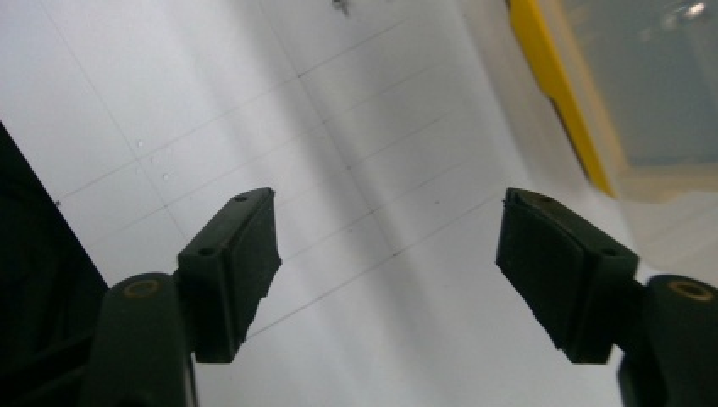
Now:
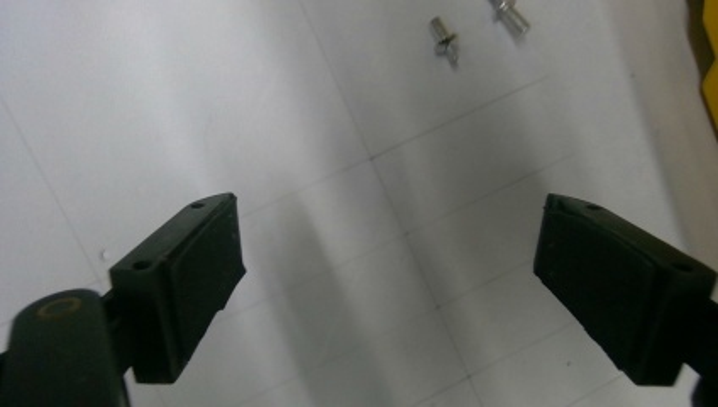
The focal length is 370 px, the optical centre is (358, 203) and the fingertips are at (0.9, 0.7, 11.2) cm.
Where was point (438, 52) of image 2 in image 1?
[335, 6]
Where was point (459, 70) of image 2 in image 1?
[351, 17]
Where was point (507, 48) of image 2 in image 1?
[380, 3]
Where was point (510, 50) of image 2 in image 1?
[382, 4]
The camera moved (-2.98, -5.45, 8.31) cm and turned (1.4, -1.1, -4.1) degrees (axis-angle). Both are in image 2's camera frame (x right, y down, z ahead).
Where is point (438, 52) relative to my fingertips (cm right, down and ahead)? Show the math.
In image 1: (335, 6)
Lens distortion: small
Corrected for the turn = (335, 6) rotated by (-1.4, 1.1, 4.1) degrees = (356, 17)
Shift in x = 356 − 438 = -82 px
Pixels from centre = 356 − 358 = -2 px
Depth = (focal length × move right − pixels from centre × move ahead) / shift = (370 × (-2.98) − (-2) × 8.31) / (-82) = (-1102.6 − (-16.62)) / (-82) = -1085.98 / (-82) = 13.2 cm
Right of the camera = (x − centre x) × depth / focal length = (438 − 358) × 13.2 / 370 = 2.9 cm
Down from the camera = (y − centre y) × depth / focal length = (52 − 203) × 13.2 / 370 = -5.4 cm
From the fingertips = (right, down, depth) − fingertips = (2.9, -5.4, 13.2) − (0.9, 0.7, 11.2) = (2.0, -6.1, 2.0) cm
Is that point where the fingertips would close? no
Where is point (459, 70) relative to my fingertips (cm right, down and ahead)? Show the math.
In image 1: (351, 17)
Lens distortion: small
Corrected for the turn = (351, 17) rotated by (-1.4, 1.1, 4.1) degrees = (371, 28)
Shift in x = 371 − 459 = -88 px
Pixels from centre = 371 − 358 = 13 px
Depth = (focal length × move right − pixels from centre × move ahead) / shift = (370 × (-2.98) − 13 × 8.31) / (-88) = (-1102.6 − 108.03) / (-88) = -1210.63 / (-88) = 13.8 cm
Right of the camera = (x − centre x) × depth / focal length = (459 − 358) × 13.8 / 370 = 3.8 cm
Down from the camera = (y − centre y) × depth / focal length = (70 − 203) × 13.8 / 370 = -5.0 cm
From the fingertips = (right, down, depth) − fingertips = (3.8, -5.0, 13.8) − (0.9, 0.7, 11.2) = (2.9, -5.7, 2.6) cm
Is that point where the fingertips would close? no
